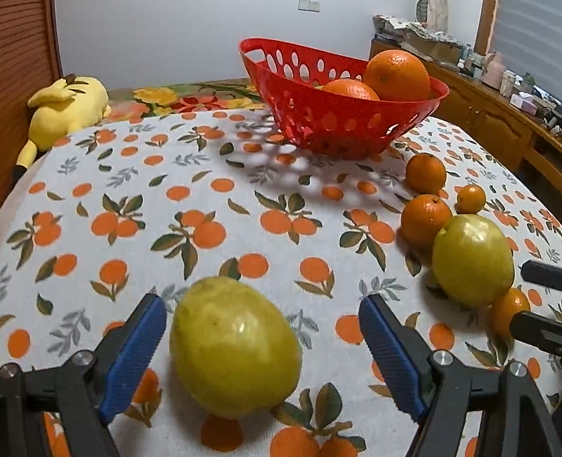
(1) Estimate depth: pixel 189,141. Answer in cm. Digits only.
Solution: 30.7
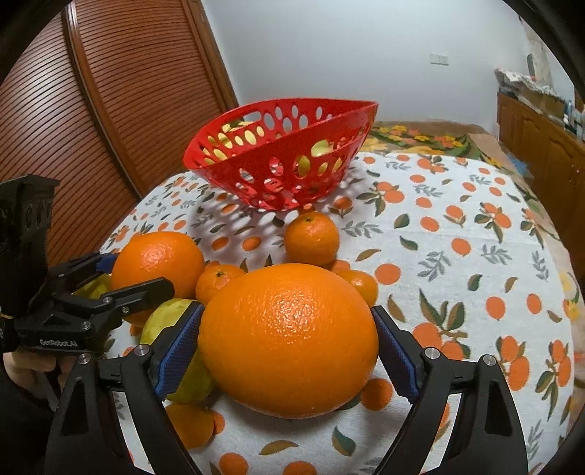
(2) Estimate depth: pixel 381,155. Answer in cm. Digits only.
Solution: 30.2
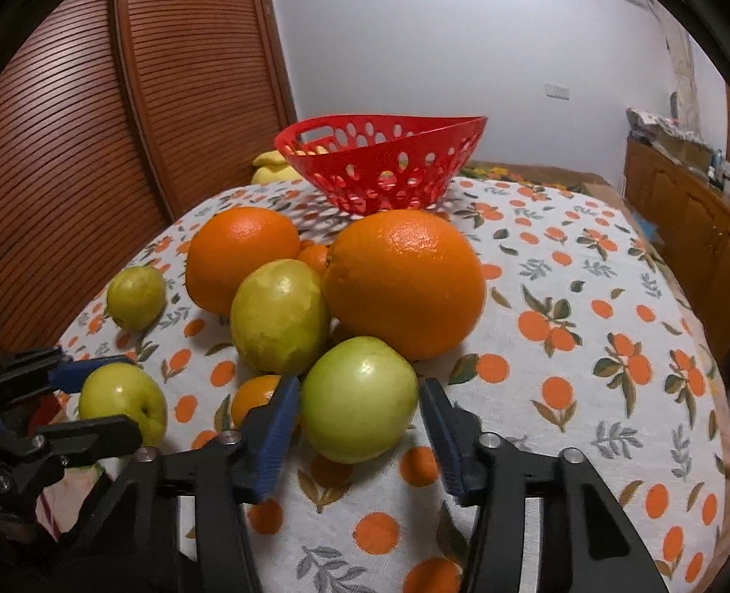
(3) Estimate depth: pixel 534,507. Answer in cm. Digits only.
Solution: 9.2
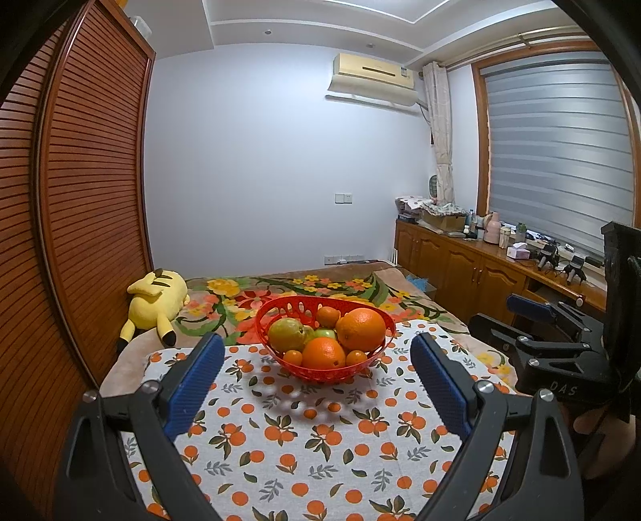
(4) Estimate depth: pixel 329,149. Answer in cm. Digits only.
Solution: 205.8
